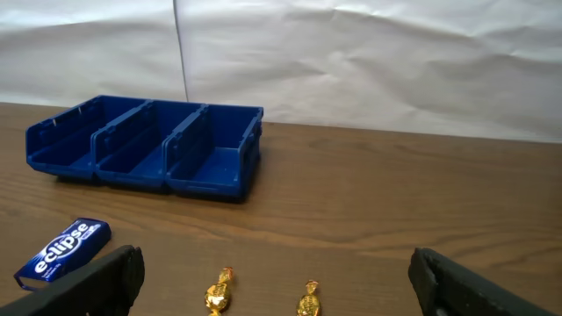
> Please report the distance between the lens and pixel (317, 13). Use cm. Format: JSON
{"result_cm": 50.5}
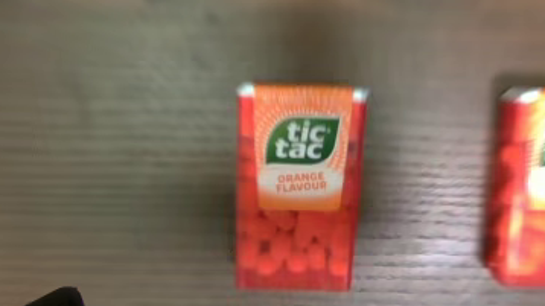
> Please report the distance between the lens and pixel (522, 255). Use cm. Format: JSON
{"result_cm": 15.2}
